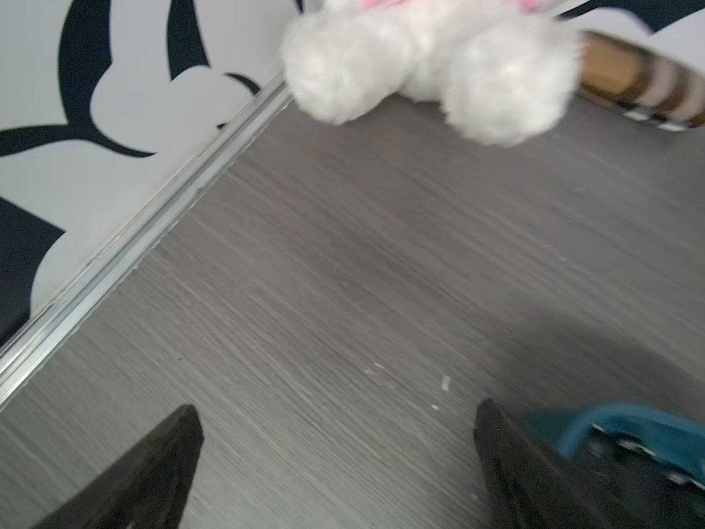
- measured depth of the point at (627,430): 8.6in.
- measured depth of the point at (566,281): 10.4in.
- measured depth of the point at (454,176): 11.1in.
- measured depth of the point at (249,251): 9.7in.
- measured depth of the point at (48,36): 6.7in.
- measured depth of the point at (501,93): 6.8in.
